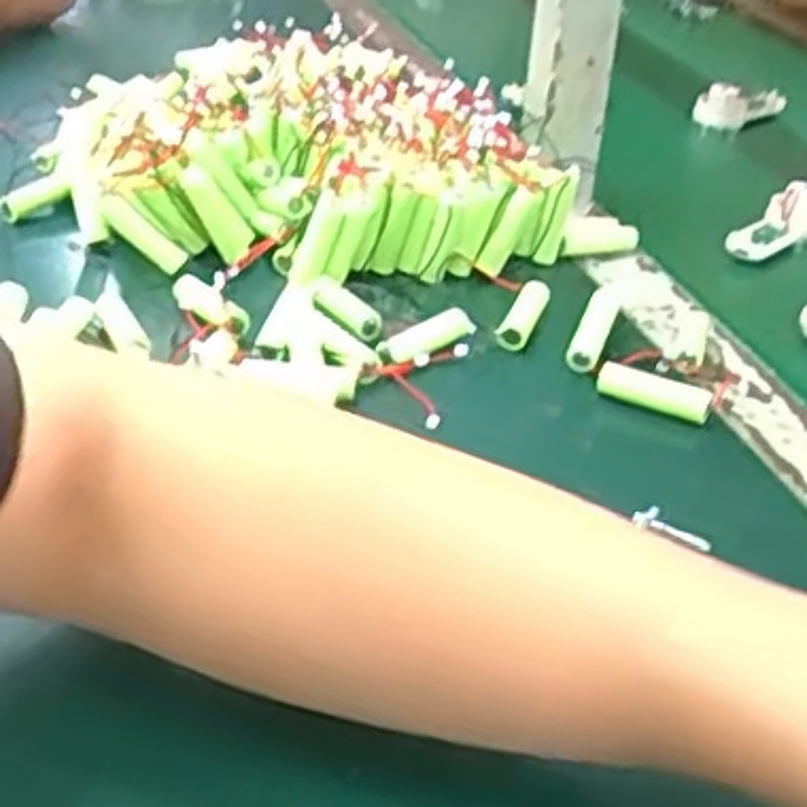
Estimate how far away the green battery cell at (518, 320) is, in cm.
57.6
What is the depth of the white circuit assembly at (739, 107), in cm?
95.8
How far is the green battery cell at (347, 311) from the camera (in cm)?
56.1
